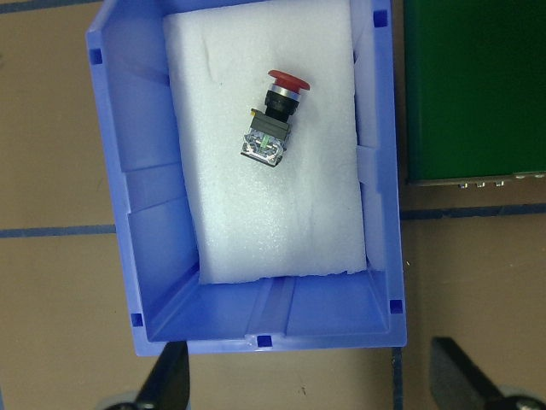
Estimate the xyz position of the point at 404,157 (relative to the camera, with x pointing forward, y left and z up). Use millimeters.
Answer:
(375, -122, 44)

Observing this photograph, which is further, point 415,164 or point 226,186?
point 226,186

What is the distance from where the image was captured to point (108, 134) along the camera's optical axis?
0.912 ft

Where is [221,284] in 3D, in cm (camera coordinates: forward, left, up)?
(39.0, 5.5, -7.9)

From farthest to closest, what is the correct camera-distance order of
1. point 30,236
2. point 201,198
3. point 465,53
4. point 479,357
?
point 30,236 → point 479,357 → point 201,198 → point 465,53

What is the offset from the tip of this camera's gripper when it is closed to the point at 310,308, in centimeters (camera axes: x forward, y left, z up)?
(16.2, -1.6, -2.7)

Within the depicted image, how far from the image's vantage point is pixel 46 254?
1.440ft

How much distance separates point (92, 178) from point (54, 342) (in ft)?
0.660

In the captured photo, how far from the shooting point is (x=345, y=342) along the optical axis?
0.279 meters

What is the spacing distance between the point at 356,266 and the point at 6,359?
42.6cm

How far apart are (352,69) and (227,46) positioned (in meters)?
0.116

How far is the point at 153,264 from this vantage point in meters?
0.315

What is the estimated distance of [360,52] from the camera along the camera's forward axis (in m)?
0.307

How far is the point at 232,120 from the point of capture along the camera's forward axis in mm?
370

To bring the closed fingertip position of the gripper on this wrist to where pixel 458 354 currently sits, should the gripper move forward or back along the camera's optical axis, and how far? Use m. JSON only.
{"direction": "back", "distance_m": 0.032}

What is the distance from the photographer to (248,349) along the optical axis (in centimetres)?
28.7

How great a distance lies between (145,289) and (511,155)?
0.989 ft

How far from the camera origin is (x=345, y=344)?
279 millimetres

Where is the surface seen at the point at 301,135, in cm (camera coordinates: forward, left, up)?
(36.6, -2.3, 6.4)

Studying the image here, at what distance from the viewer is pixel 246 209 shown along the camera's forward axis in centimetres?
38.0

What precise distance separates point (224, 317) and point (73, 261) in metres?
0.216

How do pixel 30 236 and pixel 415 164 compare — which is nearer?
pixel 415 164

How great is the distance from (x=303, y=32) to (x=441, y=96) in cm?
13.5

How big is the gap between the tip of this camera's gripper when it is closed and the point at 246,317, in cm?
16.7

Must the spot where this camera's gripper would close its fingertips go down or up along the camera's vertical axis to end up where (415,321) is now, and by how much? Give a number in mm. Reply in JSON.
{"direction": "down", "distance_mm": 63}

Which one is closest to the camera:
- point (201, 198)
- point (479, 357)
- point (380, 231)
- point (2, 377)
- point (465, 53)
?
point (380, 231)

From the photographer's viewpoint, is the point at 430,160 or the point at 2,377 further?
the point at 2,377
